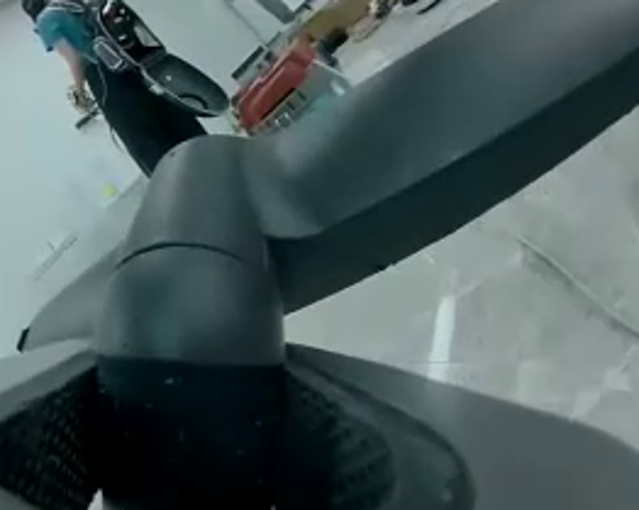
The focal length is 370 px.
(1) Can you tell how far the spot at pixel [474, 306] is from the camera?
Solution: 62.3 centimeters
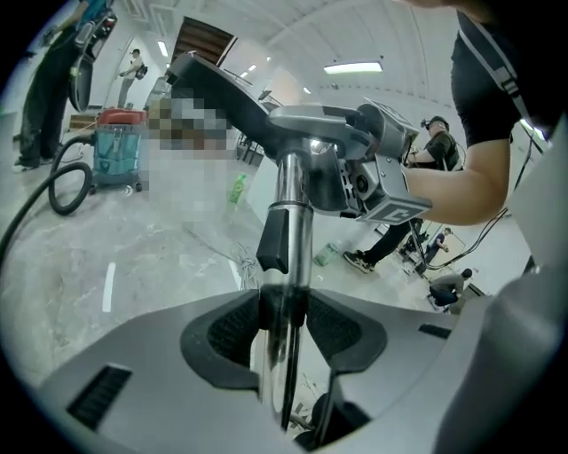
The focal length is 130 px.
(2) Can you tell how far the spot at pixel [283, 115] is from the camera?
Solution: 10.8 centimeters
